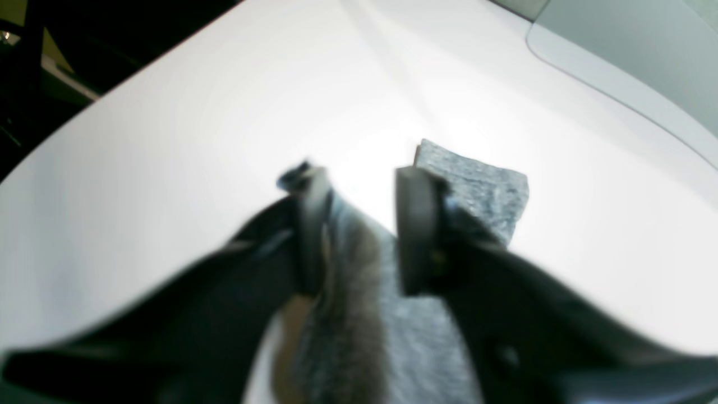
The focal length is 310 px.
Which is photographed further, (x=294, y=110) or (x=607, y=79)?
(x=607, y=79)

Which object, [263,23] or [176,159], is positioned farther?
[263,23]

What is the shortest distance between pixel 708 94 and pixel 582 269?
0.995 feet

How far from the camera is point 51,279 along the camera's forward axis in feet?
0.589

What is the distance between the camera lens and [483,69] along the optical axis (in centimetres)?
34.6

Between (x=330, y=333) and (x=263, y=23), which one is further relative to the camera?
(x=263, y=23)

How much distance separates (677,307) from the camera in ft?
0.809

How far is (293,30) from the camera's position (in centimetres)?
32.2

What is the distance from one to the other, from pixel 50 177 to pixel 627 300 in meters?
0.439

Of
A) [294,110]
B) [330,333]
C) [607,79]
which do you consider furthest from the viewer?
[607,79]

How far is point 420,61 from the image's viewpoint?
332mm

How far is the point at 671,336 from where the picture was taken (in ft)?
0.766

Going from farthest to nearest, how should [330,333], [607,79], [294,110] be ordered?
1. [607,79]
2. [294,110]
3. [330,333]

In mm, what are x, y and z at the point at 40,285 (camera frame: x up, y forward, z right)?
(-48, 177, -193)

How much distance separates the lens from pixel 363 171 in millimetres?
253

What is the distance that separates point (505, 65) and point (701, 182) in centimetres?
24.6

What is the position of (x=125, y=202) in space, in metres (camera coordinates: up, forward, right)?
(0.002, 0.208, -0.165)

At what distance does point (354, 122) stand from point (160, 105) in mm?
162

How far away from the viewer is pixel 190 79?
0.880 feet

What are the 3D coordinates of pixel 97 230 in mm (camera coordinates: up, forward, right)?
(-17, 197, -174)

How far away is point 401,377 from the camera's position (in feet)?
0.600

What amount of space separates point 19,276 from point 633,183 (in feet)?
1.632

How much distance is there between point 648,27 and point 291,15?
15.49 inches
